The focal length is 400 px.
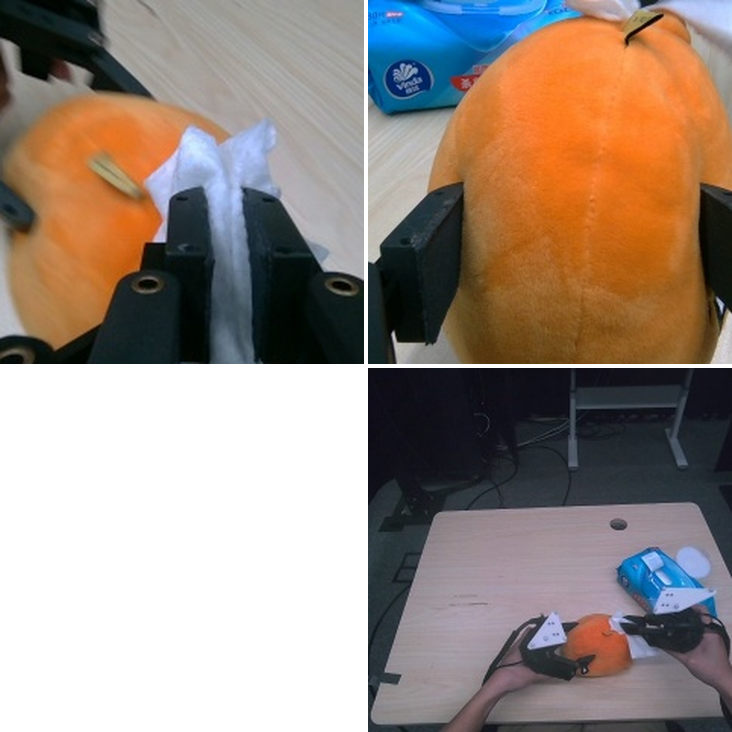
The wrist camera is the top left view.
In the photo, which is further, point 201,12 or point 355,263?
point 201,12

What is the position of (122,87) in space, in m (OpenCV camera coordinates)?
(-0.027, -0.042, 0.179)

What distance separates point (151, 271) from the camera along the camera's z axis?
0.229 feet

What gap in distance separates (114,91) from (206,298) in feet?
0.437

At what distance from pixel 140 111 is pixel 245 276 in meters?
0.087

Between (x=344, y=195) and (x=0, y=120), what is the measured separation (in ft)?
0.829

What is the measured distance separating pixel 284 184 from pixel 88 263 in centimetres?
17.2

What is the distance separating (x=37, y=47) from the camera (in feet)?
0.610

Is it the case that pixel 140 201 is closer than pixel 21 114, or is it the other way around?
pixel 140 201

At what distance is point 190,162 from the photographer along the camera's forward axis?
0.339 feet

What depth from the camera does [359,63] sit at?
341 millimetres

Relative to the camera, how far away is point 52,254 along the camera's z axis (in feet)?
0.454

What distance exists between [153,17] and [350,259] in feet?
0.955

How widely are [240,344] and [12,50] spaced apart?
0.346m

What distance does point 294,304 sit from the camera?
73 millimetres

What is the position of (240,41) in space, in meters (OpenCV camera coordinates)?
(0.053, -0.127, 0.365)

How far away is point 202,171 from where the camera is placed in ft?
0.332

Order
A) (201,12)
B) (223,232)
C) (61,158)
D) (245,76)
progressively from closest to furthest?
(223,232) → (61,158) → (245,76) → (201,12)

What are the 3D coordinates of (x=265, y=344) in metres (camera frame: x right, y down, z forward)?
(0.016, 0.031, 0.076)

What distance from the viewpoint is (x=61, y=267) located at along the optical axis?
0.130 m

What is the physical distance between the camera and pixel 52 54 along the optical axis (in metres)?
0.189

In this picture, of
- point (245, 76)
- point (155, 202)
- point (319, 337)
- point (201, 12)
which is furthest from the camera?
point (201, 12)
